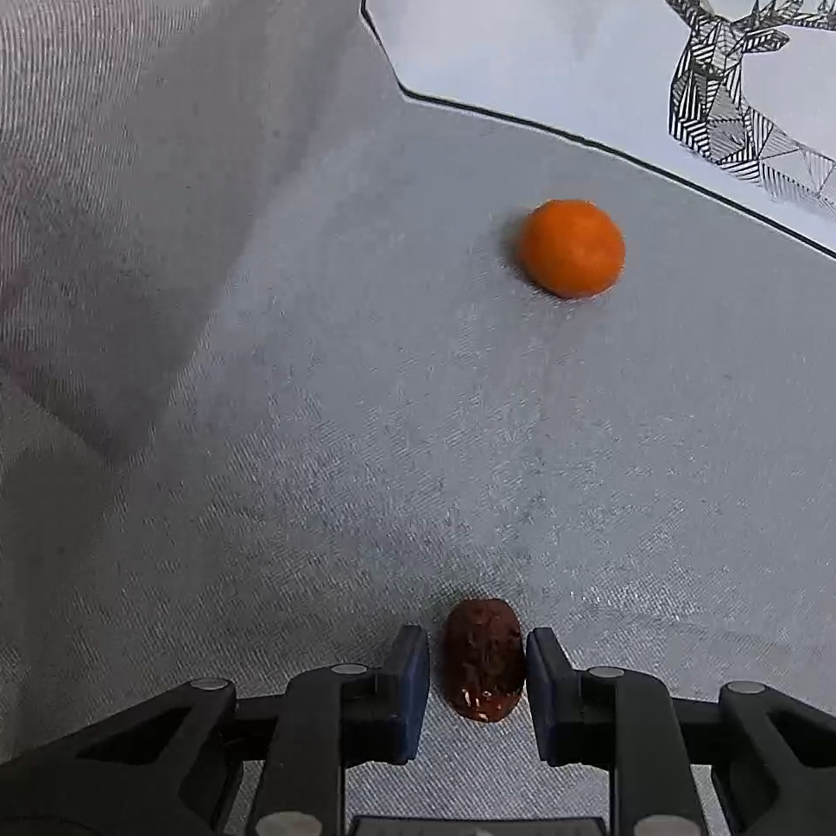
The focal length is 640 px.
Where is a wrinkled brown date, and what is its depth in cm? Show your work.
Position in the image: (484, 655)
Edges: (480, 720), (487, 599)
Apparent span = √((487 − 480)² + (720 − 599)²) = 121 px
Real span ≈ 3.1 cm
Distance from the camera = focal length × real span ÷ apparent span = 640 × 3.1 ÷ 121 = 16.4 cm
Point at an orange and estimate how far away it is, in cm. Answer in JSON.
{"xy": [570, 250], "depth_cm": 20.8}
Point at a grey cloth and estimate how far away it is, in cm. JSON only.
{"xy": [186, 370], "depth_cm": 18.3}
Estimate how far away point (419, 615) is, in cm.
17.8
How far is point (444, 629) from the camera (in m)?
0.18
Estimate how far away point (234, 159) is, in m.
0.17
